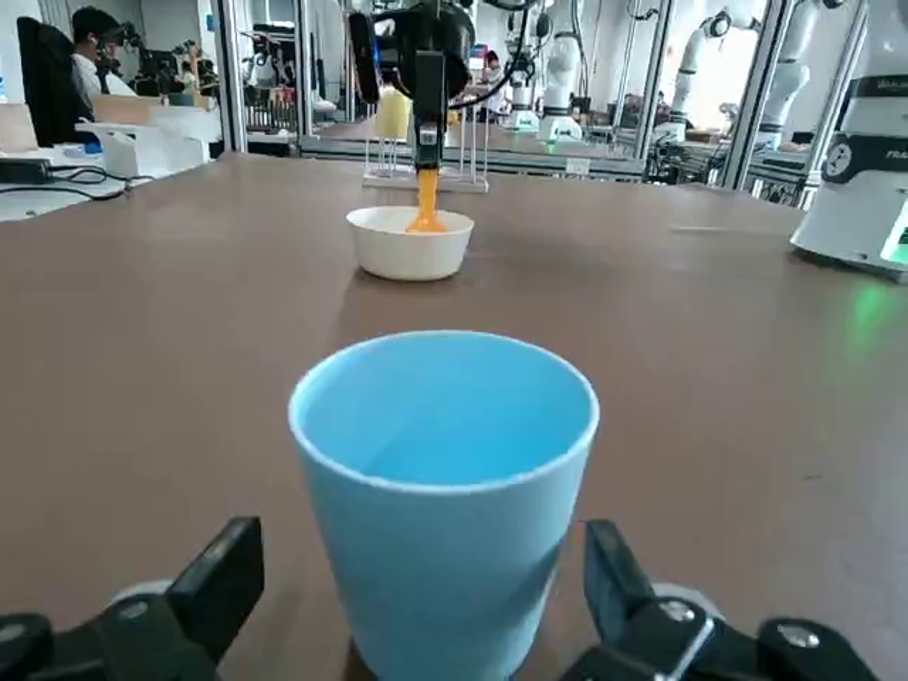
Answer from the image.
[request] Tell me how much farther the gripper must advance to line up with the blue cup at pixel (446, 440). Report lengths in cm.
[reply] 1.9
